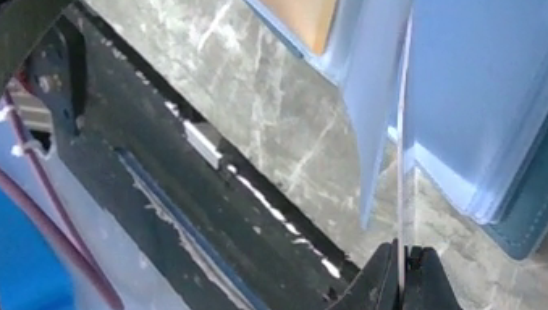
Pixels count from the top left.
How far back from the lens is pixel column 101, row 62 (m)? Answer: Approximately 0.403 m.
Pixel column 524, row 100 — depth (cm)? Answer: Approximately 15.4 cm.
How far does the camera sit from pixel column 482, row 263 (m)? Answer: Approximately 0.204 m.
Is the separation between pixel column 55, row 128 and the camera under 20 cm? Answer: No.
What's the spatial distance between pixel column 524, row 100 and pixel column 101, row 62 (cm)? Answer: Approximately 29.1 cm.
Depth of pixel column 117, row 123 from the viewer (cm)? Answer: Approximately 41.1 cm.
